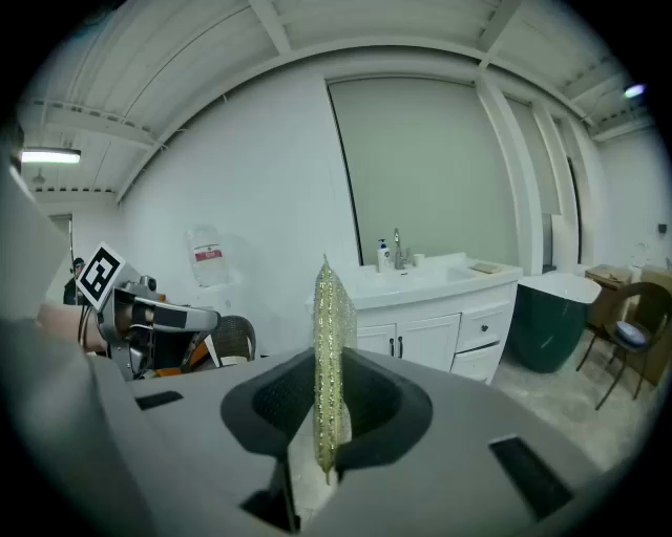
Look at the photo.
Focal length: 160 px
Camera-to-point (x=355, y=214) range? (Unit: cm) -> 113.3
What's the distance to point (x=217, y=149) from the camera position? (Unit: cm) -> 103.0
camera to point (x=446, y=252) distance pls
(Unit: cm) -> 107.4
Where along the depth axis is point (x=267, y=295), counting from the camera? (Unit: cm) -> 117.2
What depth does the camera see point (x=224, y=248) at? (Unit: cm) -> 115.3
